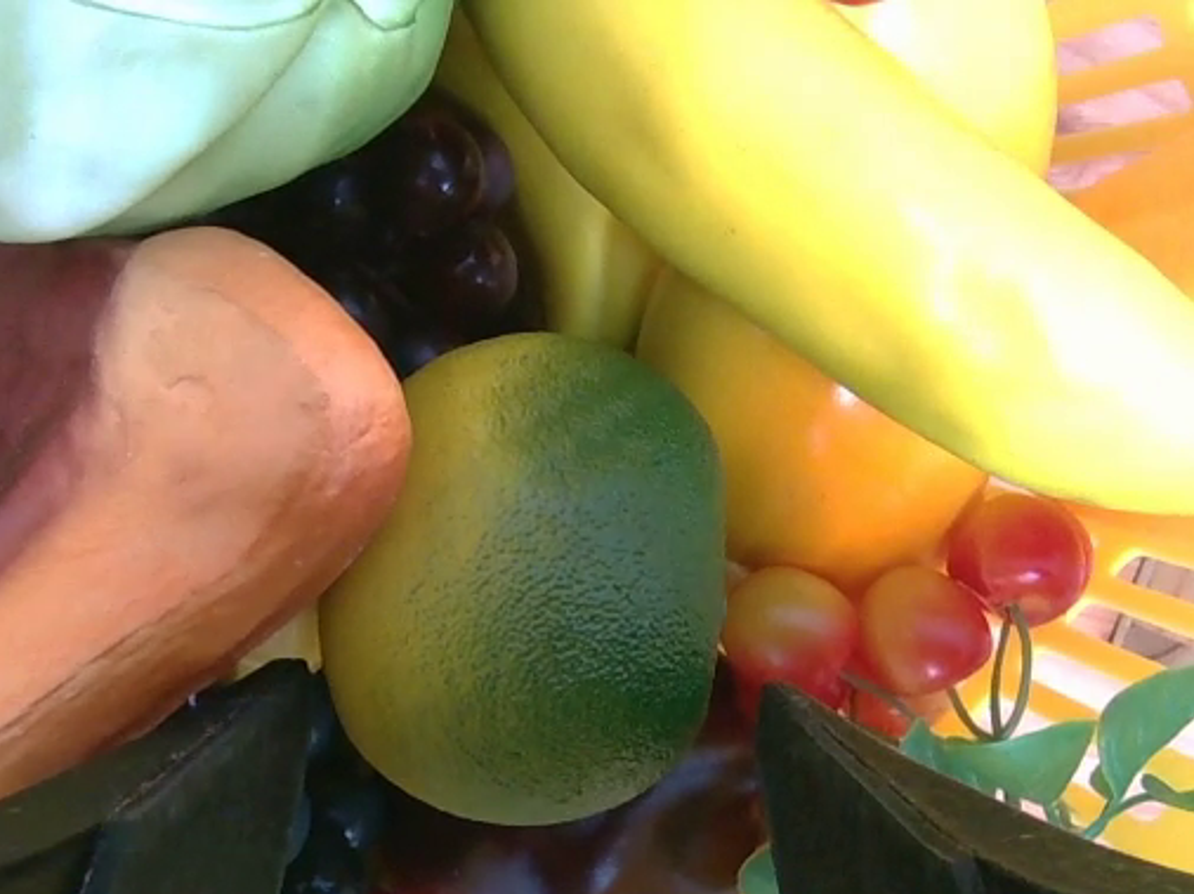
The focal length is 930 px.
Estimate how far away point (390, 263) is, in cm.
15.5
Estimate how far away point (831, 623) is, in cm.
17.9
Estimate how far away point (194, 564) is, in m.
0.101
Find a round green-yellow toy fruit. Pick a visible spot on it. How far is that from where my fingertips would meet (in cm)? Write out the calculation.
Where the fingertips would meet: at (528, 689), depth ~ 14.9 cm
Round green-yellow toy fruit: at (532, 579), depth ~ 12.3 cm
Ahead = object depth - fingertip depth = 12.3 - 14.9 = -2.6 cm
Right of the fingertips ~ 0.1 cm
Down from the fingertips ~ -1.8 cm
Distance = sqrt(ahead**2 + right**2 + down**2) = sqrt((-2.6)**2 + 0.1**2 + (-1.8)**2) = 3.2 cm
